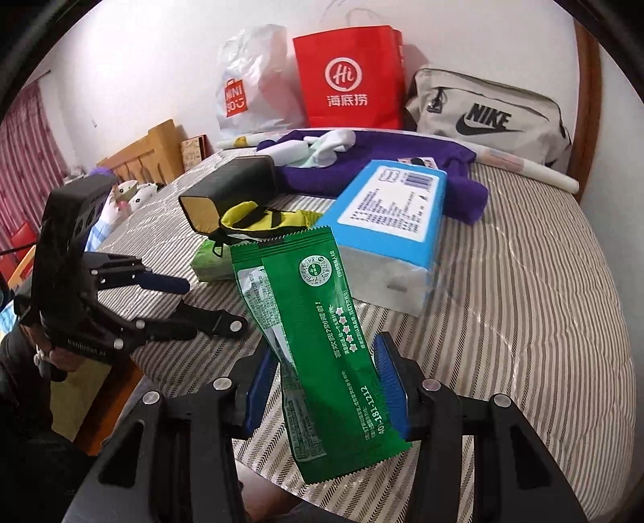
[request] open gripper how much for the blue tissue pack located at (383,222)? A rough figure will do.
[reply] The breadth of the blue tissue pack located at (383,222) is about 9 cm.
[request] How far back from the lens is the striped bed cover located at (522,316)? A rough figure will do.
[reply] From where the picture was taken, the striped bed cover located at (522,316) is about 17 cm away.
